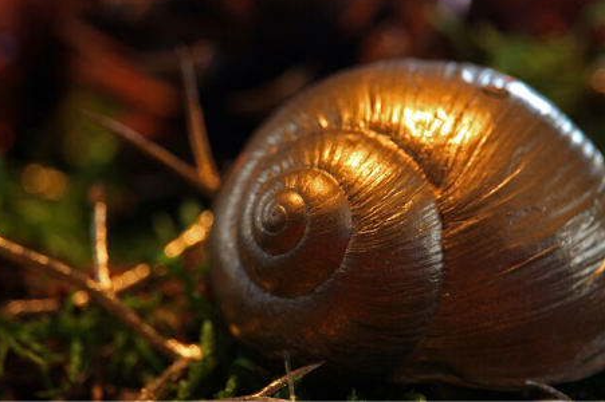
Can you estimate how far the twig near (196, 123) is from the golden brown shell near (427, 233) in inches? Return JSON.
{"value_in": 1.2}

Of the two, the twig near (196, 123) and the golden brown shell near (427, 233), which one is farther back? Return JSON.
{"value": "twig"}

